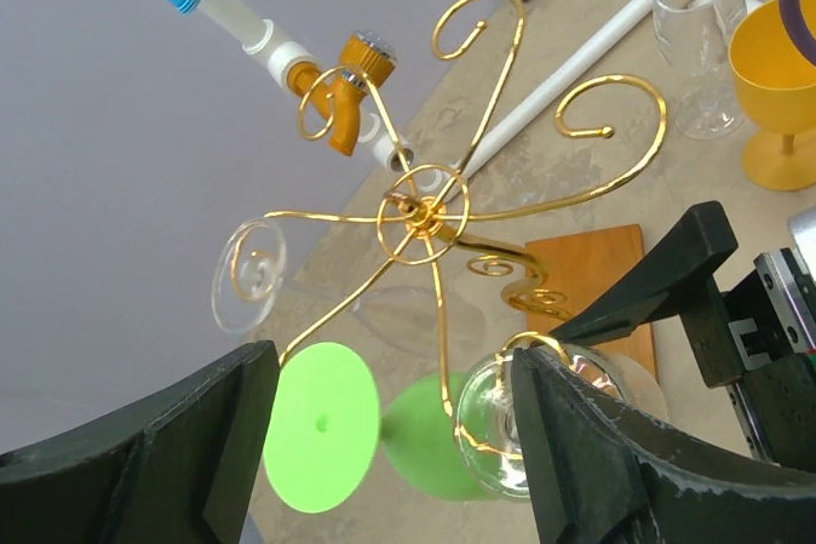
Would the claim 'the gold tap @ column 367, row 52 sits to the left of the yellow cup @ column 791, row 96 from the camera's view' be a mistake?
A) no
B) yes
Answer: A)
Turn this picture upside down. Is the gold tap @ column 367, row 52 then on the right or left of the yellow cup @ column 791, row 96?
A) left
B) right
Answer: B)
